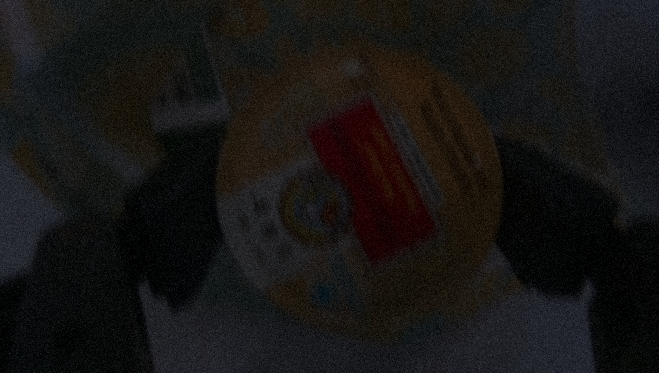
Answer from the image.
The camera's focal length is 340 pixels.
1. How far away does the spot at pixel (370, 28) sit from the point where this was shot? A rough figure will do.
261 millimetres
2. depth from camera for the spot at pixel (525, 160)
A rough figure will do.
82 millimetres
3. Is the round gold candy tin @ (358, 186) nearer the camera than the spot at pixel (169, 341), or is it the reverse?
the round gold candy tin @ (358, 186)
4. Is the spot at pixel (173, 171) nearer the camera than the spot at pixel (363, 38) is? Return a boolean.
true
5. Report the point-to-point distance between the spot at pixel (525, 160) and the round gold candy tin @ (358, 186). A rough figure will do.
42 millimetres
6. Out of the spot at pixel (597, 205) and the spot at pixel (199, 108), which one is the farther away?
the spot at pixel (199, 108)
